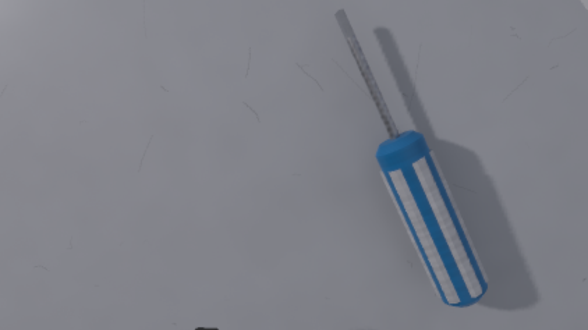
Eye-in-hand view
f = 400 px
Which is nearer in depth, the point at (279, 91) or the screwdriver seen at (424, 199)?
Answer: the screwdriver seen at (424, 199)
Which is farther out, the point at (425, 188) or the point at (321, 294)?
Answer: the point at (321, 294)
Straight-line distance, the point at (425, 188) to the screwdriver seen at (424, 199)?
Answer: 0.4 centimeters
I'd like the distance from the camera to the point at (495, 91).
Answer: 15.7 centimeters
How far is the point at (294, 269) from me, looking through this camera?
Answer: 18.2 centimeters
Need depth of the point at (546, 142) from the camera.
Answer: 15.7 centimeters
